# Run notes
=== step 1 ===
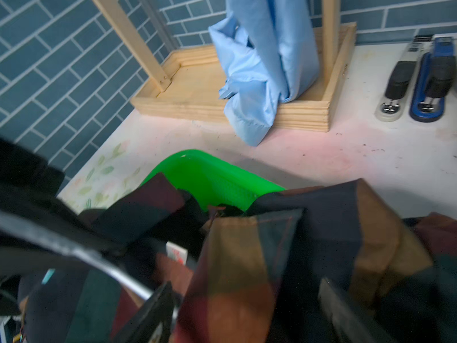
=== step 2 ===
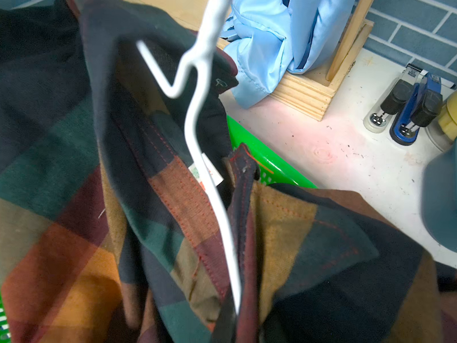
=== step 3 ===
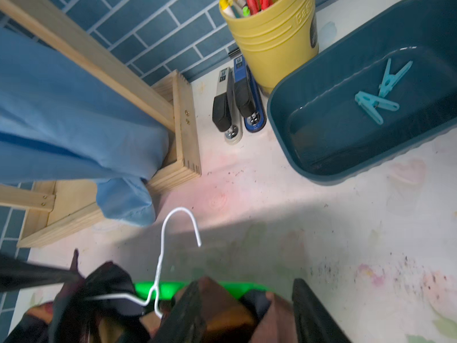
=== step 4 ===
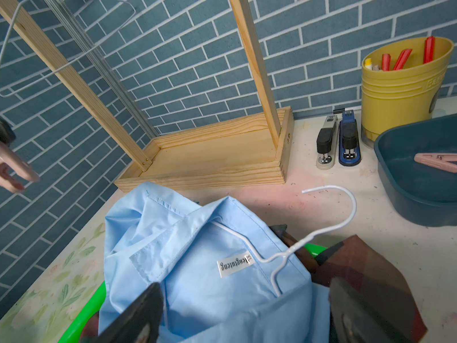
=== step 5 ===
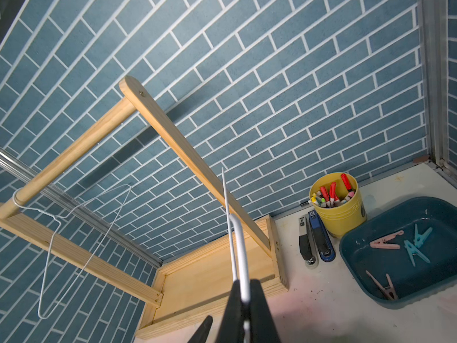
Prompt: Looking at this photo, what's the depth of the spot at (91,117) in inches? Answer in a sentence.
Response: Looking through the camera, the spot at (91,117) is about 23.9 inches away.

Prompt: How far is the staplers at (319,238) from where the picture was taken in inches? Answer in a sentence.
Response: The distance from the camera to the staplers at (319,238) is 20.1 inches.

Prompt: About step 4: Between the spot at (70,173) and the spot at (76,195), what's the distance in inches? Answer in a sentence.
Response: The distance separating the spot at (70,173) and the spot at (76,195) is roughly 2.9 inches.

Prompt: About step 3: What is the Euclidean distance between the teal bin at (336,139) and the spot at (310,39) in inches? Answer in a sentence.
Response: The teal bin at (336,139) and the spot at (310,39) are 5.3 inches apart.

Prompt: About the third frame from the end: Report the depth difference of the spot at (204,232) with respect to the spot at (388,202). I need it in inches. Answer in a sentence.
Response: From the camera, the spot at (204,232) is more distant than the spot at (388,202) by 4.6 inches.

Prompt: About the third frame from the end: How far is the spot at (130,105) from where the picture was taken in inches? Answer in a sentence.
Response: Along the camera's viewing axis, the spot at (130,105) is 14.3 inches out.

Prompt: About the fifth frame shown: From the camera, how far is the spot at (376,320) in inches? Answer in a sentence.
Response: The spot at (376,320) is at a depth of 14.6 inches.

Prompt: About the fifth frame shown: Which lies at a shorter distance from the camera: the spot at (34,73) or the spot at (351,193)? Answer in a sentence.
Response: Between the spot at (34,73) and the spot at (351,193), the lens is nearest to the spot at (351,193).

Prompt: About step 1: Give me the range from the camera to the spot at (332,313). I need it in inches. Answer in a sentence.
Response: The spot at (332,313) appears at a camera distance of 3.0 inches.

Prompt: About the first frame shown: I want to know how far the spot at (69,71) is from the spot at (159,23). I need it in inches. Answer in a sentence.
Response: From the spot at (69,71) to the spot at (159,23) it is 13.5 inches.

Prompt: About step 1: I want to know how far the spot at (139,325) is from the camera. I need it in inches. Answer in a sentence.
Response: The distance from the camera to the spot at (139,325) comes out to 2.6 inches.

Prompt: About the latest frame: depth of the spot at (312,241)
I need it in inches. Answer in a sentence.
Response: The estimated depth of the spot at (312,241) from the camera is 21.9 inches.

